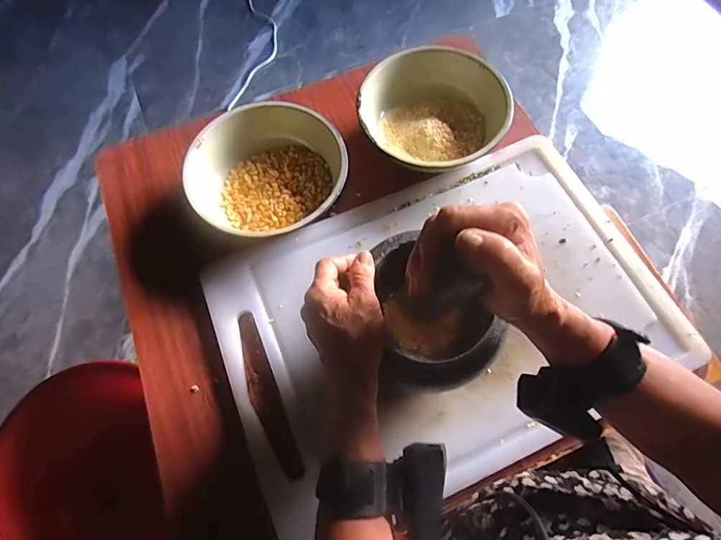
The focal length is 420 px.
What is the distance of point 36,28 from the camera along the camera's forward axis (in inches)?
49.63

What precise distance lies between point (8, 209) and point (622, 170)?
1.566m

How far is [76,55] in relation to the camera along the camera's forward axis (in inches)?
49.72

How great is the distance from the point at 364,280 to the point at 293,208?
20.3 cm

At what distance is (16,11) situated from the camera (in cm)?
126.8

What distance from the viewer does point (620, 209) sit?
3.522ft

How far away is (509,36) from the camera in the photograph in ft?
4.287

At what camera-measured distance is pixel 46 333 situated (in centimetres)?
91.1

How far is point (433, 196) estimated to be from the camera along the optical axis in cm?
53.3

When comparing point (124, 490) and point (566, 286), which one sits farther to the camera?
point (124, 490)

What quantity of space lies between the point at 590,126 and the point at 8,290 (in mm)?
1524

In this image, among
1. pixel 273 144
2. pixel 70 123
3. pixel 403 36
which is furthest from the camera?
pixel 403 36

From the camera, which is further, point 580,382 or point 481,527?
point 481,527

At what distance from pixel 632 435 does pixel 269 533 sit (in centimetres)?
32.5

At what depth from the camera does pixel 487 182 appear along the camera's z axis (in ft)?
1.758

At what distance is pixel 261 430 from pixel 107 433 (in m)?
0.379

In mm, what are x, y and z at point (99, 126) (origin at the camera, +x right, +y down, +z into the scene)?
(-705, -389, 1160)

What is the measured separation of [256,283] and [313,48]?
1.039m

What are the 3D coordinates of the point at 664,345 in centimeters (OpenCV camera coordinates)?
(33.4, 8.3, 45.5)

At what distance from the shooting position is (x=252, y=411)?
43.7 cm

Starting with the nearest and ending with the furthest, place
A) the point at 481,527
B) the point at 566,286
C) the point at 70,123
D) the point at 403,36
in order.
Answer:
1. the point at 481,527
2. the point at 566,286
3. the point at 70,123
4. the point at 403,36

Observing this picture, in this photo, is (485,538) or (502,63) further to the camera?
(502,63)

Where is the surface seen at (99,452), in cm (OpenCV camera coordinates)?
(-39.6, 27.7, 64.7)
